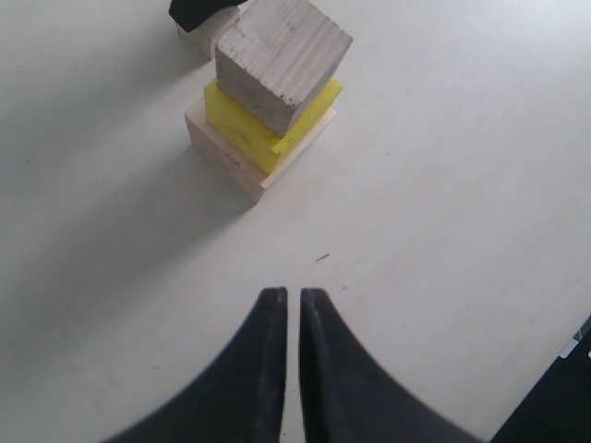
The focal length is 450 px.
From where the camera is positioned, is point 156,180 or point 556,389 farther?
point 556,389

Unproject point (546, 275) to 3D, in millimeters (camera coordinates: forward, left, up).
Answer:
(431, -237, -70)

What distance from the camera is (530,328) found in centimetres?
42.1

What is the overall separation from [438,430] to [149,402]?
1.169 ft

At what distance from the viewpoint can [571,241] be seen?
1.441 ft

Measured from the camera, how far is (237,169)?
33.7 centimetres

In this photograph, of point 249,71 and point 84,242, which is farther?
point 84,242

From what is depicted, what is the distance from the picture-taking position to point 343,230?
1.337 ft

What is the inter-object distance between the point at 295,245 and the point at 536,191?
0.791ft

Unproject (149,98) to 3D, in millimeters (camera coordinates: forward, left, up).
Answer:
(398, 126, 89)

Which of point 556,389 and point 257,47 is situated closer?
point 257,47

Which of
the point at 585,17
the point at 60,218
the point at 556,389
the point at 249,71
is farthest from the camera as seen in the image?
the point at 585,17

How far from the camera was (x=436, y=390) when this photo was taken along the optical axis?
1.313 feet

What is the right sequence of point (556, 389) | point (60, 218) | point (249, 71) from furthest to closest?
point (556, 389) → point (60, 218) → point (249, 71)

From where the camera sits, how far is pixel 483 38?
1.491 ft

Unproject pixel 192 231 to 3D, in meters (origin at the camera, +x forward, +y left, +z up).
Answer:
(0.388, 0.086, -0.026)

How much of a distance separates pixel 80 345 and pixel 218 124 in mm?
212

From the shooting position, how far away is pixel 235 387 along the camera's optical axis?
0.073 meters

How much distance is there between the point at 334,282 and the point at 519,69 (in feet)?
0.925

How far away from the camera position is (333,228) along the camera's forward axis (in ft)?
1.333

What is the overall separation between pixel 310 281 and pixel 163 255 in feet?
0.416

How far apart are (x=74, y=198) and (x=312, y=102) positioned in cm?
23.0

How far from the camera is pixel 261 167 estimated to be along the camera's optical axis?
1.038 feet
